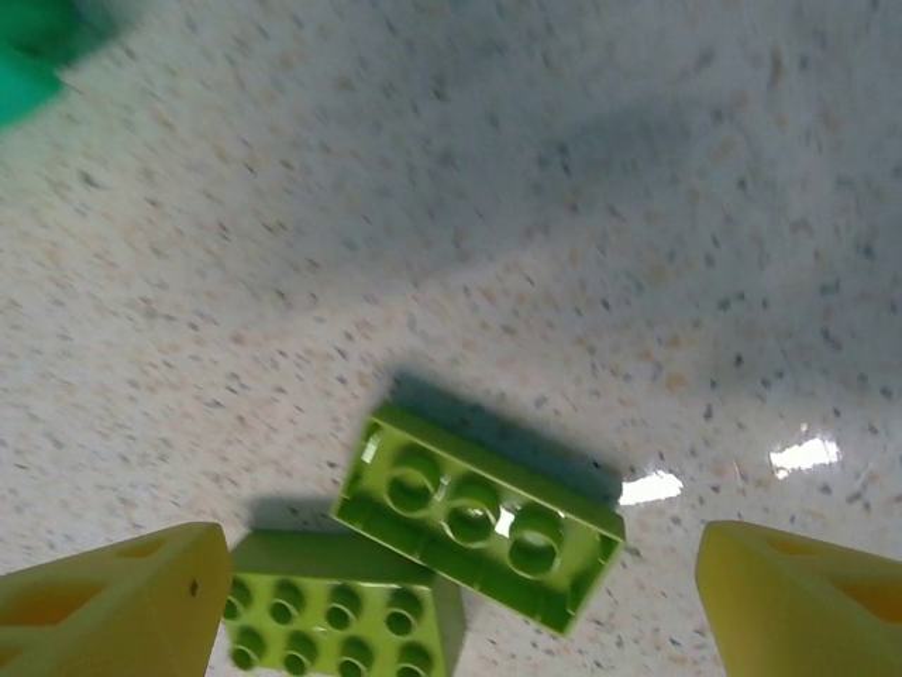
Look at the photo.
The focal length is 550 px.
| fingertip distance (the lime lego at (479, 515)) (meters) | 0.042 |
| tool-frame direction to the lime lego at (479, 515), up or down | down |
